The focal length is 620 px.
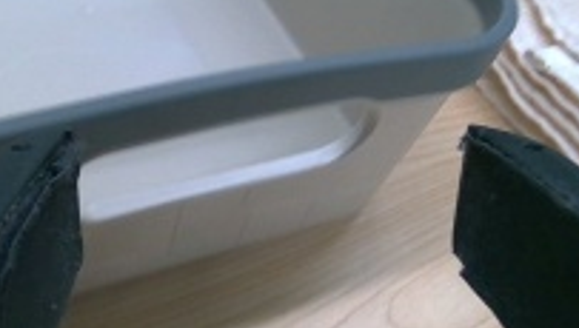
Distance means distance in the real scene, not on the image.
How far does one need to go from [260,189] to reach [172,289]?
47 millimetres

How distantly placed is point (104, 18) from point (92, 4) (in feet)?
0.036

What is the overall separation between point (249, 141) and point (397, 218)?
6.3 cm

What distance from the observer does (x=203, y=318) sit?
7.61 inches

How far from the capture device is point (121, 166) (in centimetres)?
22.0

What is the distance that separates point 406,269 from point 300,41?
0.111m

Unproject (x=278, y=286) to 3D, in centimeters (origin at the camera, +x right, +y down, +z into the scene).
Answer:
(-0.4, 4.0, 20.7)

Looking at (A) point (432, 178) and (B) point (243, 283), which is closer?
(B) point (243, 283)

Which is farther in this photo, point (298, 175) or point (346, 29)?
point (346, 29)

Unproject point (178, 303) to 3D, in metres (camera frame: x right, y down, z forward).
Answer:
(-0.035, 0.044, 0.194)

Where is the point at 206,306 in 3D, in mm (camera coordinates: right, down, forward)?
(-27, 45, 196)

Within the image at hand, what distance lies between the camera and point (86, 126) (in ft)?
0.380

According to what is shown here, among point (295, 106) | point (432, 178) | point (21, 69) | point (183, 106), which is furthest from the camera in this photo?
point (432, 178)

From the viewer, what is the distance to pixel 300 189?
19.2cm

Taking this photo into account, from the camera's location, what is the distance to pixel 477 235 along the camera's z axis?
3.98 inches

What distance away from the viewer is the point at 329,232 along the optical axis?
226 mm

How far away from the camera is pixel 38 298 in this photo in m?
0.076

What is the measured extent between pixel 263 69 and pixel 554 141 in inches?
6.88

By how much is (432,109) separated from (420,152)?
77 mm

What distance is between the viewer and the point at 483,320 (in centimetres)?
22.1

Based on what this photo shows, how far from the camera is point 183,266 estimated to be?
0.662 ft

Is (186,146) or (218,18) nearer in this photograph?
(186,146)

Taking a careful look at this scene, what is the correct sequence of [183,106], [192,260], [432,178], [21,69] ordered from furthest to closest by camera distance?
[432,178] → [21,69] → [192,260] → [183,106]
